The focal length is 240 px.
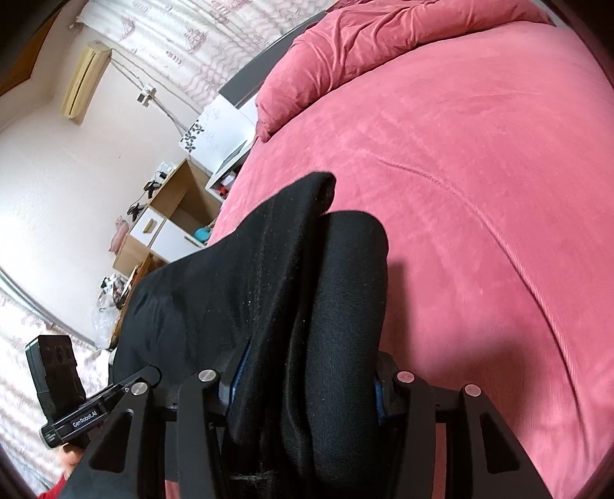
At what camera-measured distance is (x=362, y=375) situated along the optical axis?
0.231 feet

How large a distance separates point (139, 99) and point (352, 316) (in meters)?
2.14

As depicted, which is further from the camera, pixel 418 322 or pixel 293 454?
pixel 418 322

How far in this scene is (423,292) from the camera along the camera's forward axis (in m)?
0.14

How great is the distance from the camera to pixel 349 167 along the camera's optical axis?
28.9 centimetres

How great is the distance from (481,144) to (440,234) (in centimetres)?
11.8

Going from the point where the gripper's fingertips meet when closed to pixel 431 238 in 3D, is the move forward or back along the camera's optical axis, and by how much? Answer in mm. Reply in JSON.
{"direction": "forward", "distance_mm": 29}

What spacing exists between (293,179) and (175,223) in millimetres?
1756

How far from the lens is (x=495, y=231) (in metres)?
0.12

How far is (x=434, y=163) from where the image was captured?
19.1cm

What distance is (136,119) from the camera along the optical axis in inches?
50.12

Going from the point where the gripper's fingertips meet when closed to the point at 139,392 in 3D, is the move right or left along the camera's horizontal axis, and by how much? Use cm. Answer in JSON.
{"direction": "left", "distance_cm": 5.8}

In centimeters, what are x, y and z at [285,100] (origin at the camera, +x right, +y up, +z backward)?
(-7.1, 62.7, -74.2)

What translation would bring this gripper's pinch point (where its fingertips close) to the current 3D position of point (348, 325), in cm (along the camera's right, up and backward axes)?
(1.4, 1.6, 5.1)

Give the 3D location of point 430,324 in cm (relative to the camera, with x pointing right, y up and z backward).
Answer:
(7.8, -3.7, -12.9)

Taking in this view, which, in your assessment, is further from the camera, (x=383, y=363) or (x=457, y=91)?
(x=457, y=91)

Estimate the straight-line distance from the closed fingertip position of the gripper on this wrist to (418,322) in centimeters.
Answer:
7.2

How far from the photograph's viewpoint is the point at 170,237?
131.5cm

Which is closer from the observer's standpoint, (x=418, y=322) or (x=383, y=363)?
(x=383, y=363)

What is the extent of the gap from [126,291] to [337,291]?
1.36m

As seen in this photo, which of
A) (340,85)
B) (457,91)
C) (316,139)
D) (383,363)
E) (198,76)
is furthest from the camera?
(198,76)

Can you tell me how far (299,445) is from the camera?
0.06 meters

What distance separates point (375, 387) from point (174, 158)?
2.09 m

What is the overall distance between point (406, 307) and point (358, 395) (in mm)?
96

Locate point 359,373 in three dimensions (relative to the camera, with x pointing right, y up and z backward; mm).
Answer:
(18, -36, -71)

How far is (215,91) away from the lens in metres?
1.22

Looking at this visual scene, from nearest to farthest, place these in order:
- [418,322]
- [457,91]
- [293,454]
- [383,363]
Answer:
[293,454] → [383,363] → [418,322] → [457,91]
